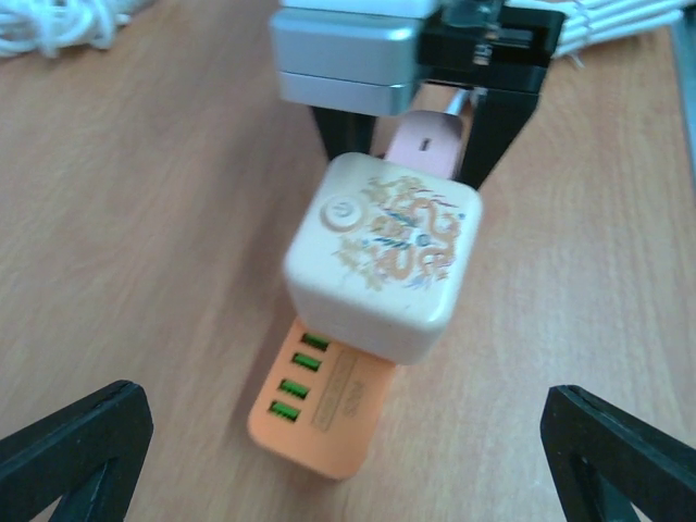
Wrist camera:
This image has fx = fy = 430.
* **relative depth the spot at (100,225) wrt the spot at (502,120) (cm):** 8.6
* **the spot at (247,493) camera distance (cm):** 18.6
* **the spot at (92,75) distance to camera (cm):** 31.1
